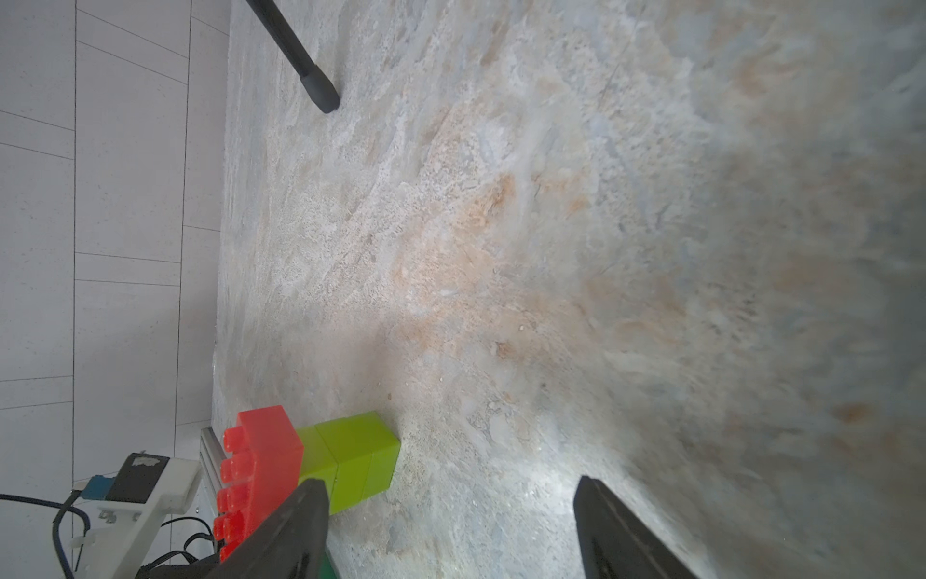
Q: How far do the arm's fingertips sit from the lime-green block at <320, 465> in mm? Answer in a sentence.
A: The separation between the fingertips and the lime-green block at <320, 465> measures 95 mm.
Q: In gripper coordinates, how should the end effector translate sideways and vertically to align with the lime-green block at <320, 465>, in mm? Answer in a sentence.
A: To line the gripper up with the lime-green block at <320, 465> in its own frame, it should move 65 mm left and 50 mm down.
